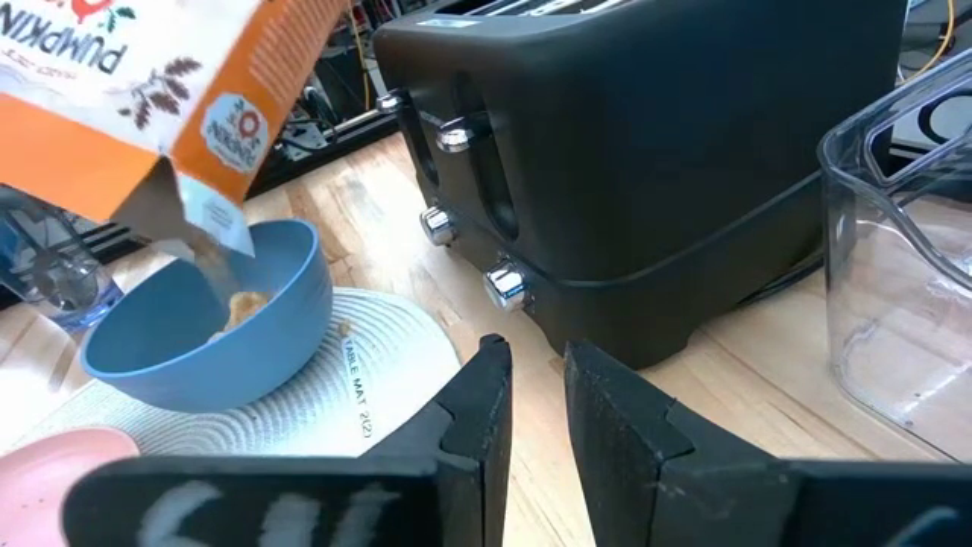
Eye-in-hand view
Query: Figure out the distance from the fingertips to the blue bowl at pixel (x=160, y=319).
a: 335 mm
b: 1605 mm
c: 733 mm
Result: a
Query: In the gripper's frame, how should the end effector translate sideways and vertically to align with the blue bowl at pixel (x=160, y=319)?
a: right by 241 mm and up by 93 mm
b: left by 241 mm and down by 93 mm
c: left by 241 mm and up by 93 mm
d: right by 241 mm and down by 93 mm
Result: b
